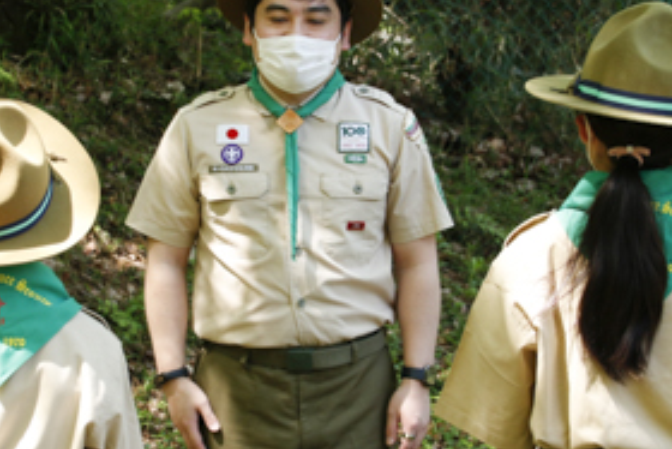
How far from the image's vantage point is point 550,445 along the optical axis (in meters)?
2.59

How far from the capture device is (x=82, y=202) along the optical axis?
2571 mm

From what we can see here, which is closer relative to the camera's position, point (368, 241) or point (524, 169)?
point (368, 241)

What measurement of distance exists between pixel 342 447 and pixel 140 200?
851mm

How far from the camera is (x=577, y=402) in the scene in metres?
2.54

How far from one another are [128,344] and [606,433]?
3570 mm

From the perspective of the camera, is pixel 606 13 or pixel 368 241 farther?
pixel 606 13

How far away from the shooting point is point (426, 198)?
10.7 ft

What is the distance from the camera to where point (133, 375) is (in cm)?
553

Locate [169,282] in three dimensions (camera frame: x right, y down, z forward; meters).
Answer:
(-0.45, 0.16, 3.20)

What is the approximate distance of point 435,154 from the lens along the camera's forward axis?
26.5 ft

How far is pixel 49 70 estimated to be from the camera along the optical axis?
693cm

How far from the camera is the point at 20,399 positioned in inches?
91.5

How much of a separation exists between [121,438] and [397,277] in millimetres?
1122

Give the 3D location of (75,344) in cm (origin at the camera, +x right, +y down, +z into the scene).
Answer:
(-53, 24, 239)

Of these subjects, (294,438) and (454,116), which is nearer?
(294,438)

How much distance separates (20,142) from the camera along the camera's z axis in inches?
95.4

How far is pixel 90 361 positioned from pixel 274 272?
0.81m

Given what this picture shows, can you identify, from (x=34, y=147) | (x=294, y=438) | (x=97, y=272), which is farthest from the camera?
(x=97, y=272)

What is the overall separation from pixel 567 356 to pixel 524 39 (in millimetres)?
5604

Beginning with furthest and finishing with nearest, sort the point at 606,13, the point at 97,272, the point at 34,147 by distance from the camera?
the point at 606,13
the point at 97,272
the point at 34,147

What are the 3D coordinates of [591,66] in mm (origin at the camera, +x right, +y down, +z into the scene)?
(555, -346, 2659)

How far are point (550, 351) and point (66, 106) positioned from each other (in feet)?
15.8
